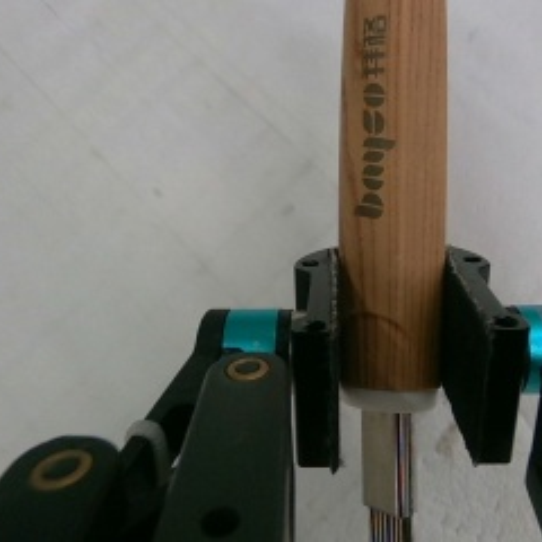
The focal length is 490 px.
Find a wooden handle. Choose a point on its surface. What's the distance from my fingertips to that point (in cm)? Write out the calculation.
Where the fingertips would meet: pixel (374, 299), depth: about 11.2 cm
Wooden handle: pixel (394, 28), depth: about 9.0 cm
Ahead = object depth - fingertip depth = 9.0 - 11.2 = -2.2 cm
Right of the fingertips: about 0.2 cm
Down from the fingertips: about -5.1 cm
Straight-line distance = sqrt(ahead^2 + right^2 + down^2) = sqrt((-2.2)^2 + 0.2^2 + (-5.1)^2) = 5.6 cm
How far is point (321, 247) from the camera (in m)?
0.151
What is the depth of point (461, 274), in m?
0.089
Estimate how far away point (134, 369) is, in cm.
14.6
